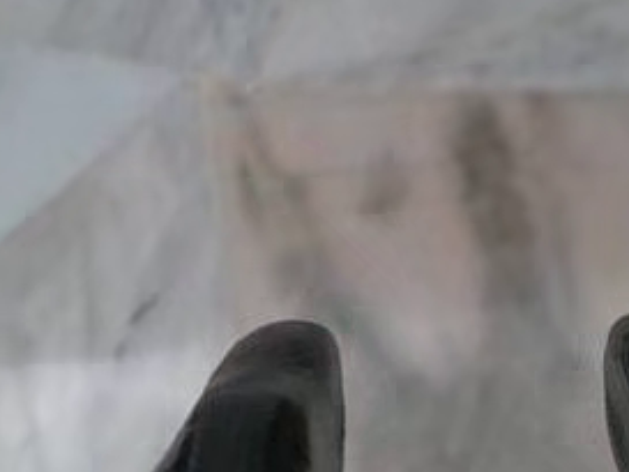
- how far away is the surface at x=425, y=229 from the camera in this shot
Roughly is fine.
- 73 cm
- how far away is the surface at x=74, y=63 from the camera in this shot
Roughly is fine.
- 87 cm
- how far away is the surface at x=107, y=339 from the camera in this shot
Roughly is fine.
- 78 cm
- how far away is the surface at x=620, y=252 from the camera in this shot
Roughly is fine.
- 68 cm
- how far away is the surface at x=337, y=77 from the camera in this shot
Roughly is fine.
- 79 cm
